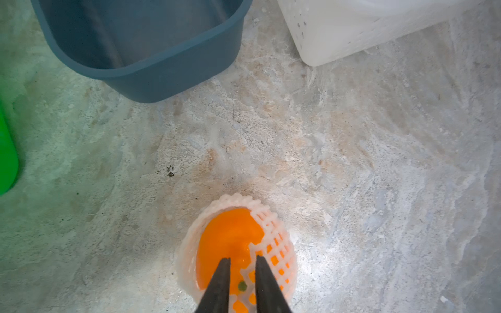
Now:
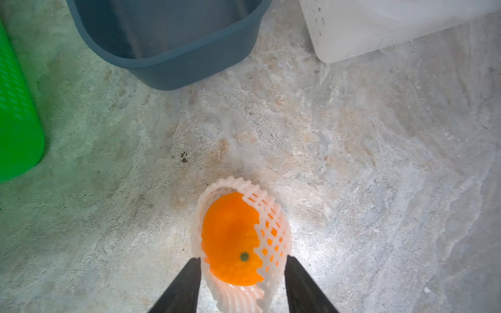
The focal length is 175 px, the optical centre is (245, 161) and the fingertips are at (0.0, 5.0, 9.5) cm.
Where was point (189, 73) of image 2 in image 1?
[171, 83]
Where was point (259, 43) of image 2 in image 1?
[243, 52]
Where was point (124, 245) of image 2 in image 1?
[106, 273]
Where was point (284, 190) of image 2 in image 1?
[279, 199]
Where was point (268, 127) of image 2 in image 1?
[257, 134]
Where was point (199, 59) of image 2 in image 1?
[180, 67]
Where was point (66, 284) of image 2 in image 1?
out of view
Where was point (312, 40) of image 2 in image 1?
[297, 44]
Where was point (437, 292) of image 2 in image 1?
[455, 300]
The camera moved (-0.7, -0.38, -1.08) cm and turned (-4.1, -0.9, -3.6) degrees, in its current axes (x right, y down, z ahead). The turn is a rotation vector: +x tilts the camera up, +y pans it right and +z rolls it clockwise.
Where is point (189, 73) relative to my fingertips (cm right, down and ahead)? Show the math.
Same point in image 1: (171, 83)
Lens distortion: small
With the camera's turn undone = (171, 83) rotated by (4.1, 0.9, 3.6) degrees = (177, 63)
Shift in x = 177 - 189 = -12 px
Pixels from centre = 177 - 245 = -68 px
Depth = (focal length × move right - pixels from centre × move ahead) / shift = (175 × (-0.7) - (-68) × (-1.08)) / (-12) = (-122.5 - 73.44) / (-12) = -195.94 / (-12) = 16.3 cm
Right of the camera ≈ -5.1 cm
Down from the camera ≈ -7.6 cm
From the fingertips = (right, down, depth) - fingertips = (-5.1, -7.6, 16.3) - (0.0, 5.0, 9.5) = (-5.1, -12.6, 6.8) cm
If I closed now, would that point be between the fingertips? no
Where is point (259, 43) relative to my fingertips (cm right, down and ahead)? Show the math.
Same point in image 1: (243, 52)
Lens distortion: small
With the camera's turn undone = (243, 52) rotated by (4.1, 0.9, 3.6) degrees = (253, 34)
Shift in y = 34 - 43 = -9 px, too small to triangulate
Depth ≈ 19.3 cm
Right of the camera ≈ 1.6 cm
Down from the camera ≈ -12.2 cm
From the fingertips = (right, down, depth) - fingertips = (1.6, -12.2, 19.3) - (0.0, 5.0, 9.5) = (1.6, -17.2, 9.8) cm
If I closed now, would that point be between the fingertips? no
